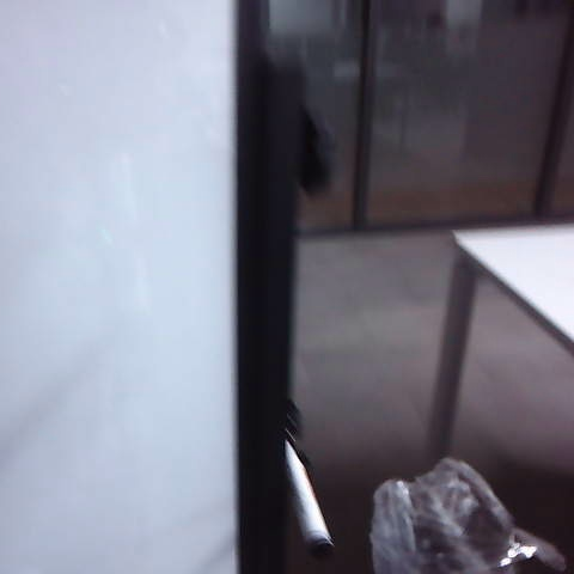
In image space from the wrist cam, does the gripper go up or down toward the marker pen at pixel column 305, row 498?
down
Is the marker pen at pixel column 305, row 498 on the left or right of the gripper as seen in the photo?
right
If we only count the gripper's forward direction, how far is the marker pen at pixel column 305, row 498 from the fingertips? I need it in metres.
0.189
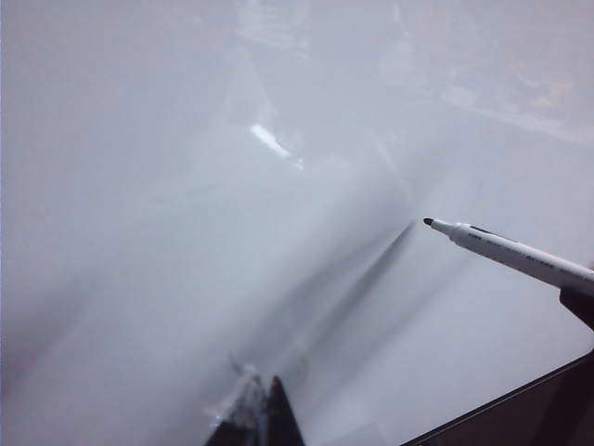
Is the pen on the left or right of the gripper as seen in the photo?
right
If we only count the gripper's forward direction, how far is the pen from the fingertips? I need it in metres.
0.130
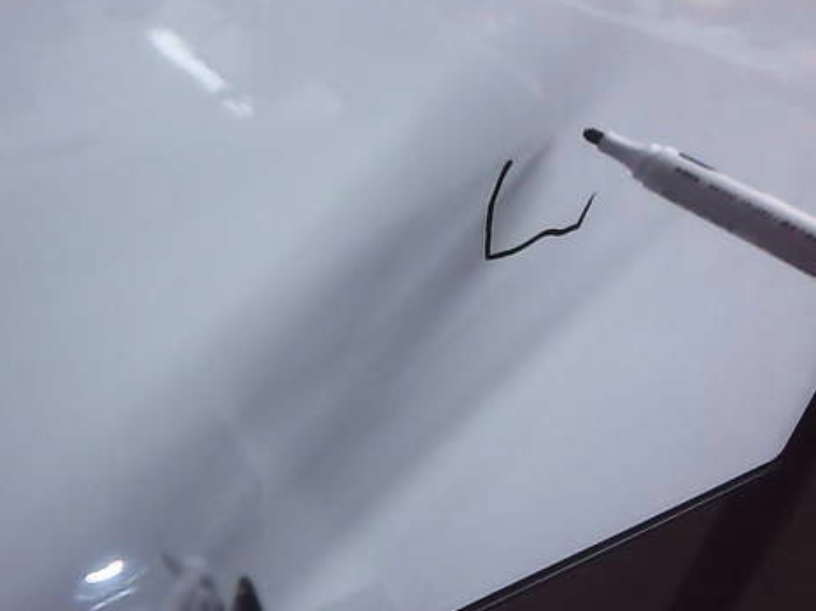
Is the pen at pixel column 722, row 195 on the left or right of the gripper as seen in the photo?
right
If we only count the gripper's forward direction, how far is the pen at pixel column 722, row 195 from the fingertips? I need it in metres.
0.160
